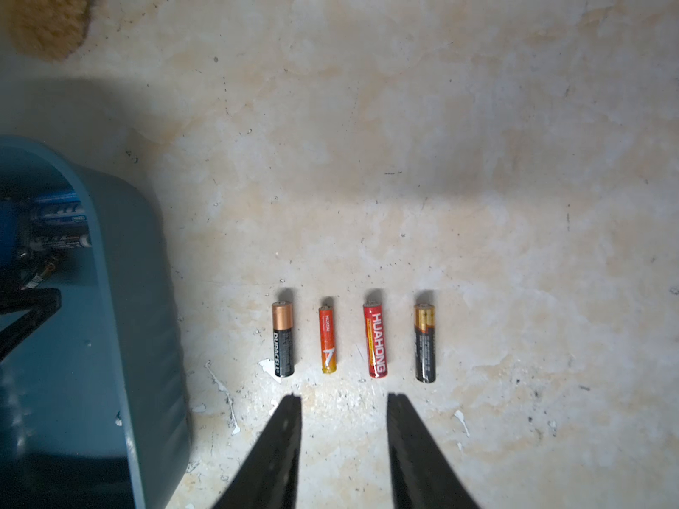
Operator: Can you tell how far point (x=457, y=439) is from the camera?
Robot: Approximately 214 mm.
Operator: What is the distance between the camera and point (x=568, y=99)?
Robot: Approximately 196 mm.
Operator: Camera-to-point (x=69, y=297) range?
Robot: Approximately 206 mm.
Operator: distance from camera to point (x=33, y=235)?
Robot: Approximately 194 mm.
